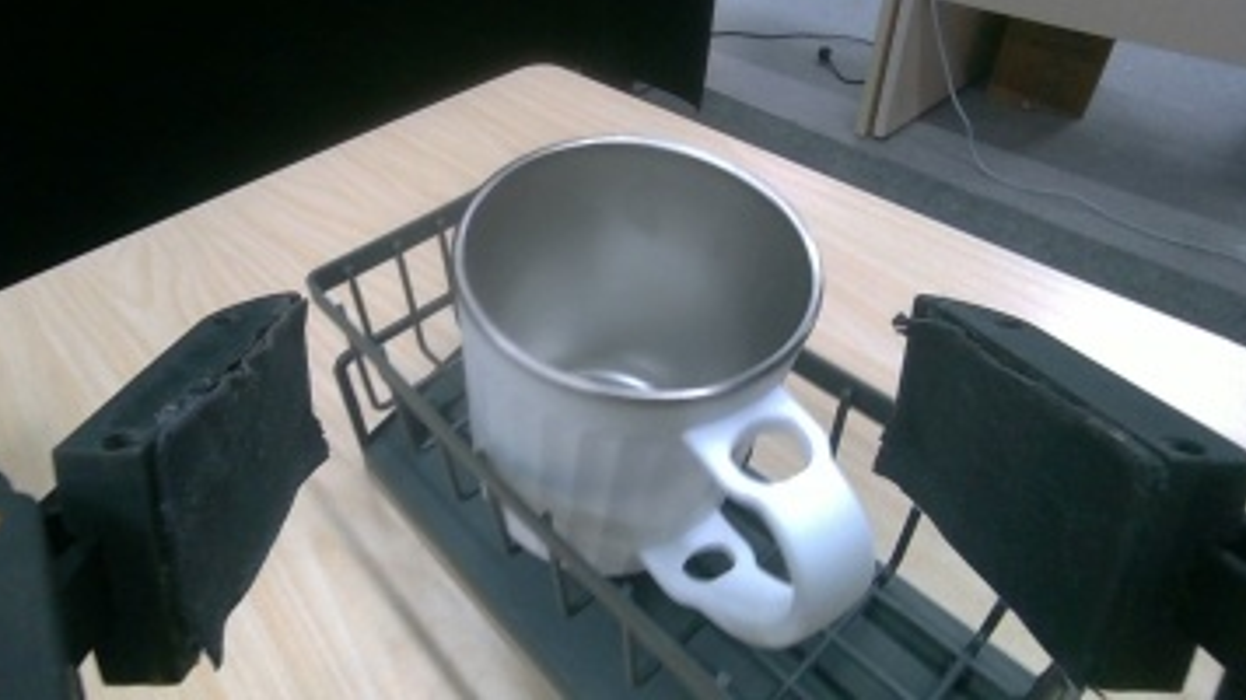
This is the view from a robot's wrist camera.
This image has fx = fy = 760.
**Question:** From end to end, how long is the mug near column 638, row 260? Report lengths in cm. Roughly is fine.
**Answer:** About 13 cm

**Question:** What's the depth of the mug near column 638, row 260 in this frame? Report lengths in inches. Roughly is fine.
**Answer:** About 9 in

